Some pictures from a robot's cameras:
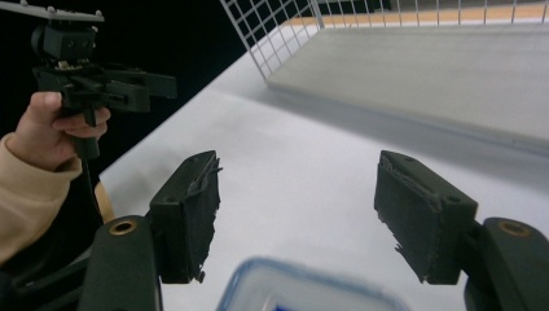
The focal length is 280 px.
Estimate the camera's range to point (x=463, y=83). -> 27.8 cm
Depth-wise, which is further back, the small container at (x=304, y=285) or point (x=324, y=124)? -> point (x=324, y=124)
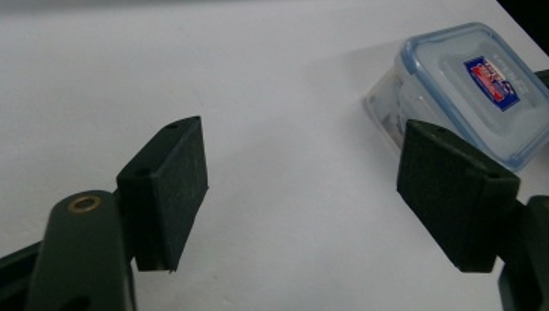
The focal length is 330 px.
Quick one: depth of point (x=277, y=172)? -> 16.4 cm
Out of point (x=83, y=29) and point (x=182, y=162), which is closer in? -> point (x=182, y=162)
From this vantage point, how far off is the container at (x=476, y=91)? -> 17.5 cm
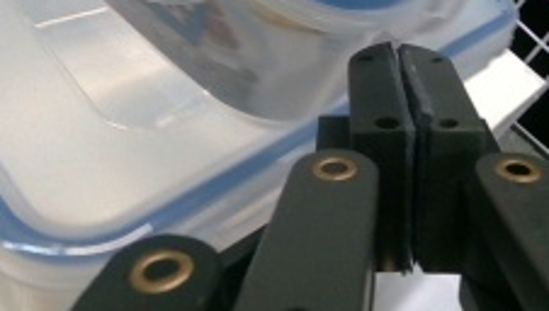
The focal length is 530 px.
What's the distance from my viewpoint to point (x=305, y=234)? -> 6.5 cm
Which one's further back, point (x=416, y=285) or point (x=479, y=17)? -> point (x=416, y=285)
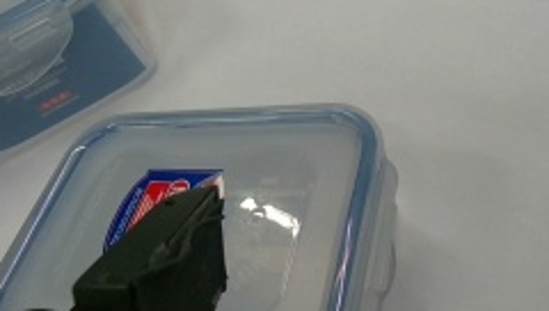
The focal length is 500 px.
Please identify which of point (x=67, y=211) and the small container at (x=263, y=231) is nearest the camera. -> the small container at (x=263, y=231)
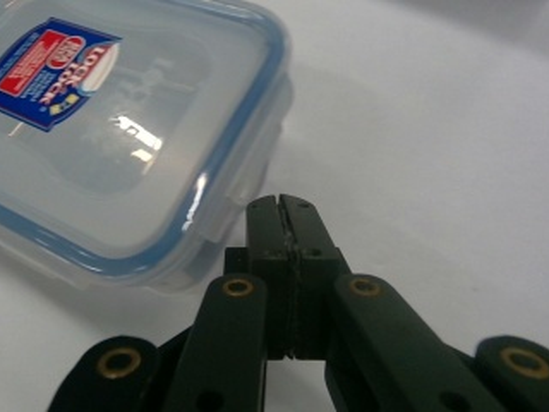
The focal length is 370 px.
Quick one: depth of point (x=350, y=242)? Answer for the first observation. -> 23.8 cm
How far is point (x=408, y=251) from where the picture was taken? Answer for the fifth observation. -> 13.4 cm
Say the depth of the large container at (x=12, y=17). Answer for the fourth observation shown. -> 25.6 cm
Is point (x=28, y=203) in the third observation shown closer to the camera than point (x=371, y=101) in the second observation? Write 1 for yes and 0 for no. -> 1
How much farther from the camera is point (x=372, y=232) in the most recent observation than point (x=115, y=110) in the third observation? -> 2.2 cm
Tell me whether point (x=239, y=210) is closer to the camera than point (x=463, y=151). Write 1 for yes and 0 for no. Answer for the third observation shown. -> 0
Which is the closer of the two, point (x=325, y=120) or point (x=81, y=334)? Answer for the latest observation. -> point (x=81, y=334)
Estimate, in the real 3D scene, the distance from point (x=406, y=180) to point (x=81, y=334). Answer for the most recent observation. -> 13.2 cm
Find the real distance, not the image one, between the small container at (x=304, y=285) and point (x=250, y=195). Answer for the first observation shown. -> 15.9 cm
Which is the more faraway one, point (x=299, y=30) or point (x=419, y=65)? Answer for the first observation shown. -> point (x=299, y=30)
